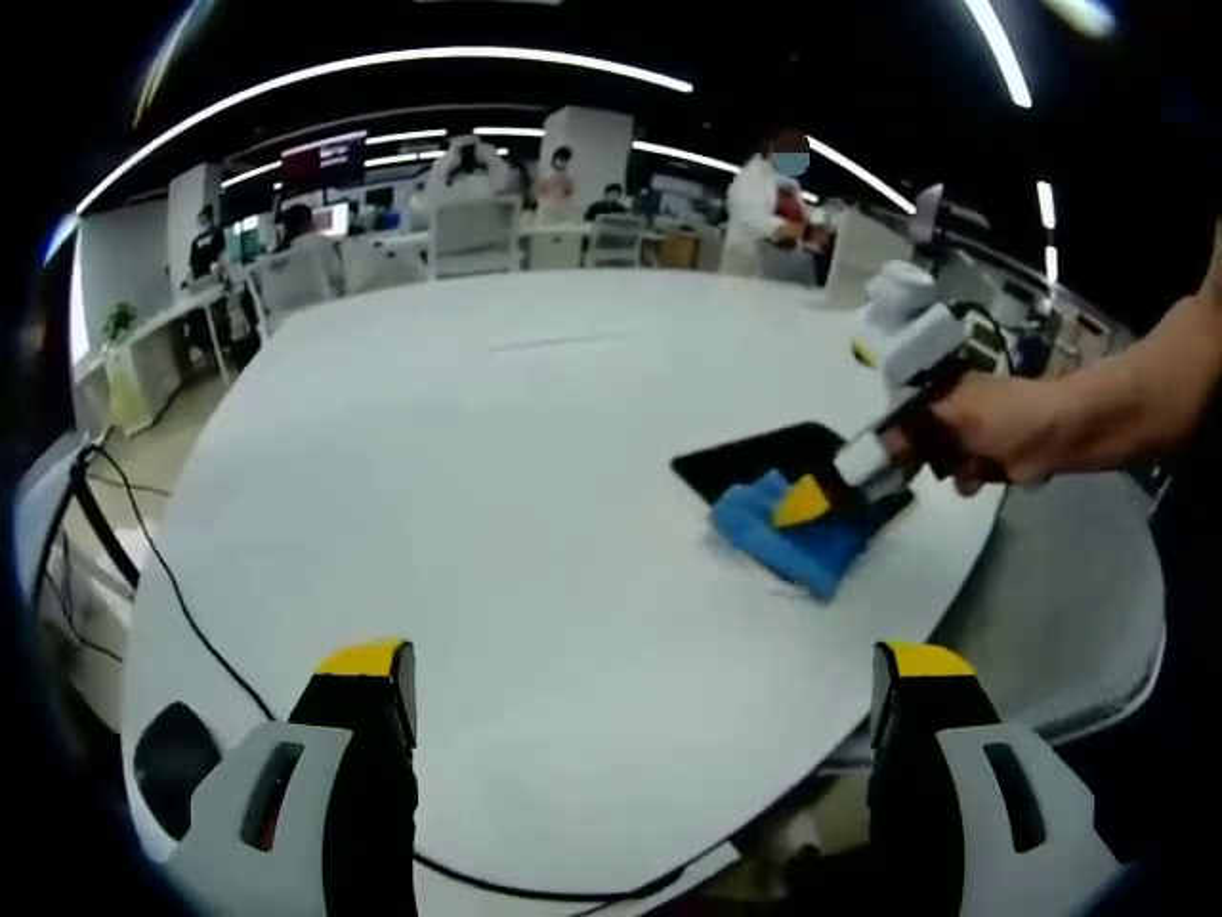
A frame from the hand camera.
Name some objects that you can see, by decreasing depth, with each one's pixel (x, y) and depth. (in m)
1. white office chair: [615, 241], 3.022 m
2. white office chair: [369, 264], 2.022 m
3. computer monitor: [333, 220], 1.797 m
4. white office chair: [472, 237], 1.745 m
5. white office chair: [863, 245], 1.091 m
6. black tablet: [795, 451], 0.396 m
7. blue cloth: [816, 556], 0.257 m

